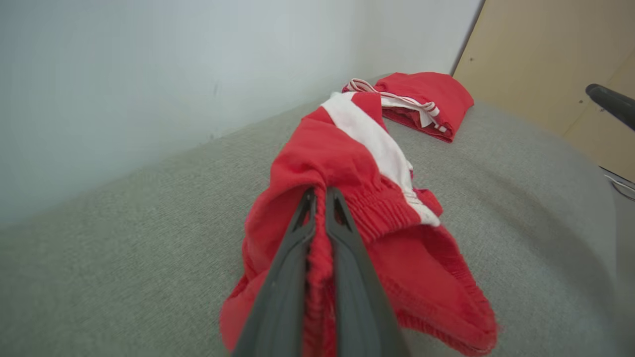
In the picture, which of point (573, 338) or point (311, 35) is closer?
point (573, 338)

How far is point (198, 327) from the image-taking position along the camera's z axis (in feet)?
0.499

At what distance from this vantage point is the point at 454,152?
1.177 ft

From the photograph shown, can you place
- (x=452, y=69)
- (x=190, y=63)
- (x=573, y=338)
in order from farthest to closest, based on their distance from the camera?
(x=452, y=69)
(x=190, y=63)
(x=573, y=338)

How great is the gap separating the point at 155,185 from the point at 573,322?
16.12 inches

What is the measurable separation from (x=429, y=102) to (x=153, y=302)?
360 mm

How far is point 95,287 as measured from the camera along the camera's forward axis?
16.1cm

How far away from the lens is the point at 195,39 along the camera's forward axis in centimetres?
37.4

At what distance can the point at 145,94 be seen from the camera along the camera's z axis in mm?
360

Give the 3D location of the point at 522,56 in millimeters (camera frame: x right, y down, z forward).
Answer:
(686, -383, 765)

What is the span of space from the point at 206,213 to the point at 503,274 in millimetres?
281

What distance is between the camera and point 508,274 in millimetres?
220

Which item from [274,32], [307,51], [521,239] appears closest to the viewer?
[521,239]

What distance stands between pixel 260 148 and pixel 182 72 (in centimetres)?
20.8

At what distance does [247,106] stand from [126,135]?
22.1 cm

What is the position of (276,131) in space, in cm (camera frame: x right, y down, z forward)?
(-5.5, -5.8, 34.6)

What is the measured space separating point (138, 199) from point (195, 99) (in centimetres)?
25.1

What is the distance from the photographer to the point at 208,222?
21.2 centimetres

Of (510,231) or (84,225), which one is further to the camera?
(510,231)

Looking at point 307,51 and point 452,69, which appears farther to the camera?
point 452,69

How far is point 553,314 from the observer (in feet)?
0.652

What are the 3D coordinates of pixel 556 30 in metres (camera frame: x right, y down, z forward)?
(0.727, -0.425, 0.676)

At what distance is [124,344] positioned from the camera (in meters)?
0.139
